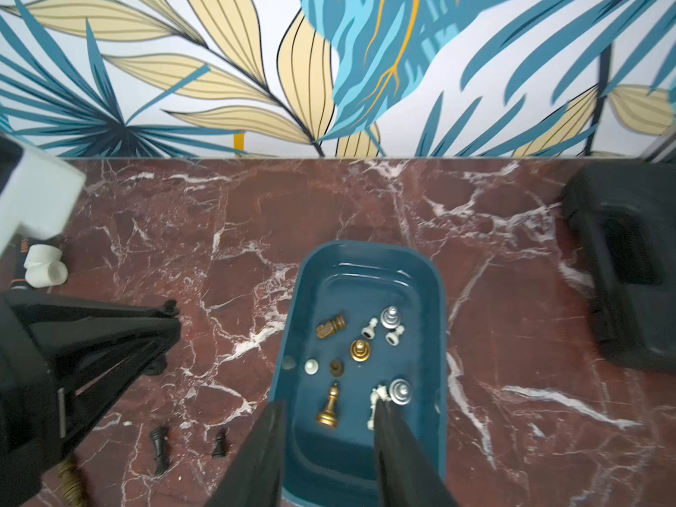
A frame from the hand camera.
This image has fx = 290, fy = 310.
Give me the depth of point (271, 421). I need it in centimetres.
Somewhere near 8.2 centimetres.
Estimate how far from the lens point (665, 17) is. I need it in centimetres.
33.5 centimetres or so.
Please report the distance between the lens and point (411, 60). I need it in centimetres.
Around 39.0 centimetres.
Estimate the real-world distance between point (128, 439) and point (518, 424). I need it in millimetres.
Estimated: 442 millimetres.
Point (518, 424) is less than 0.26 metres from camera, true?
No
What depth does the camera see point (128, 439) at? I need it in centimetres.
Depth: 33.5 centimetres.
